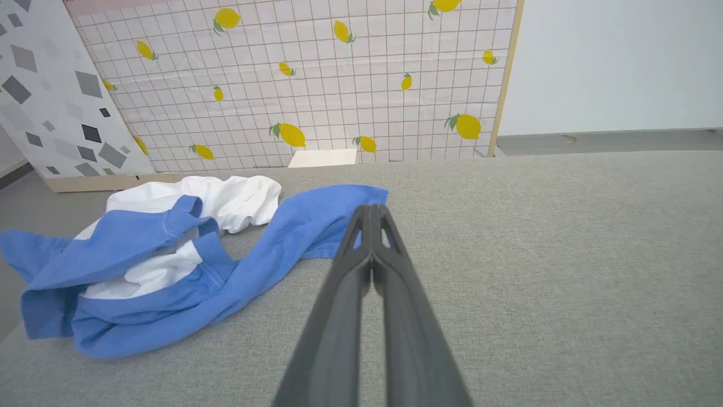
Which one is deeper in the image, the point at (639, 316) or the point at (635, 81)?
the point at (635, 81)

Which one is deeper in the image, the point at (177, 232) or the point at (114, 102)?
the point at (114, 102)

Which one is deeper in the image, the point at (220, 225) or the point at (140, 234)?
the point at (220, 225)

Give me the range from the camera to the point at (275, 100). Answer in cm.
86.1cm

Checking: how far is the point at (114, 102) from the point at (220, 225)? Answer in cm.
92.7cm

